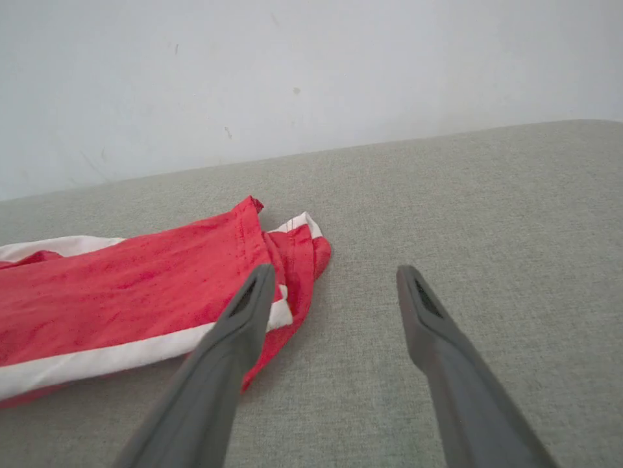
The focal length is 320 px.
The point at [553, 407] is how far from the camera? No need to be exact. Roughly 0.14 m from the viewpoint.
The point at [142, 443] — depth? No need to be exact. Depth: 0.06 m.
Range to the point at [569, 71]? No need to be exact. Maybe 0.42 m.
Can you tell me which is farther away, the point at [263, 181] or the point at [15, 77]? The point at [15, 77], I'd say.
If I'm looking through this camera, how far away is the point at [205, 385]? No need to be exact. Around 0.07 m.
